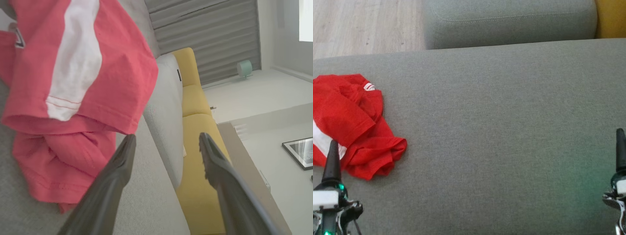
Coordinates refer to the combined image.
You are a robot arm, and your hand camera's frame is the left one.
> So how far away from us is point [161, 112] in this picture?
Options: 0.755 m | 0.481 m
0.755 m
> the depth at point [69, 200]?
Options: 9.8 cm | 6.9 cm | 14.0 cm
14.0 cm
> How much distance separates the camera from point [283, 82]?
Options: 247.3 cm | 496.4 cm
247.3 cm
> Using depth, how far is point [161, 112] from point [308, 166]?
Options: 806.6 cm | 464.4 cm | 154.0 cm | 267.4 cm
154.0 cm
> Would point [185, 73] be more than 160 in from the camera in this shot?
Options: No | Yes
No
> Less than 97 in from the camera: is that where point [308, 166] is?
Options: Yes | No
Yes
